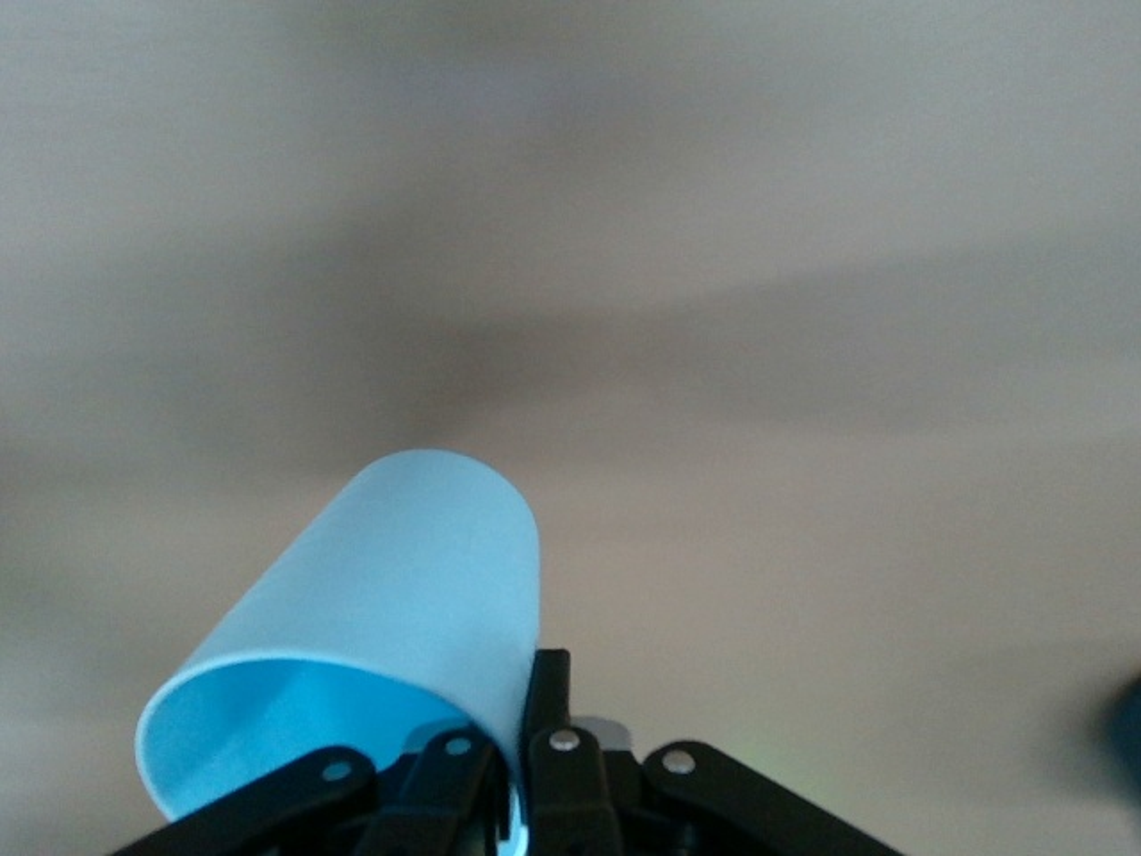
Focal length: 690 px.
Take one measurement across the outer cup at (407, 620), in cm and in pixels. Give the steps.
True span: about 6.9 cm
Edge pixels: (200, 646), (538, 604)
Apparent span = sqrt((538 - 200)^2 + (646 - 604)^2) = 341 px
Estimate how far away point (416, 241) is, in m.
0.259
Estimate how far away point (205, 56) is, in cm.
22.7
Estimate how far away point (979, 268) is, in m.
0.242
